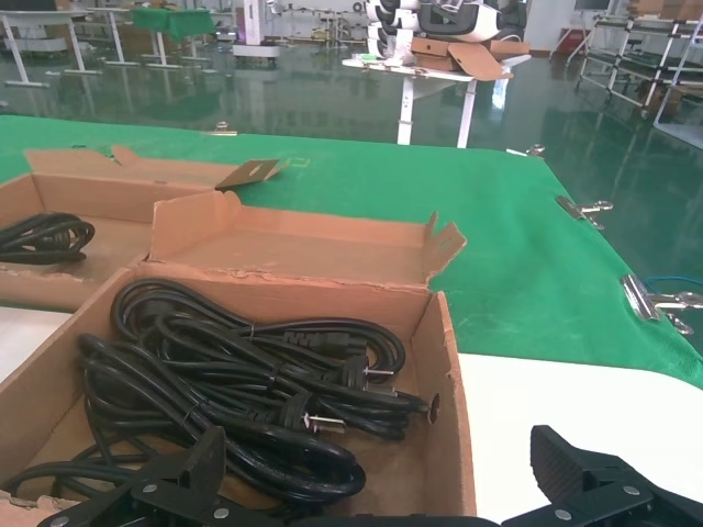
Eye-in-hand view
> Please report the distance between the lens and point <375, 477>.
24.9cm.
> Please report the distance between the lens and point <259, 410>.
25.1cm.
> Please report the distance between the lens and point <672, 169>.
307.8cm.
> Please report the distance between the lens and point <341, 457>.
21.9cm.
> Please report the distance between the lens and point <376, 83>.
476.3cm.
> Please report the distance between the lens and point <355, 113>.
402.7cm.
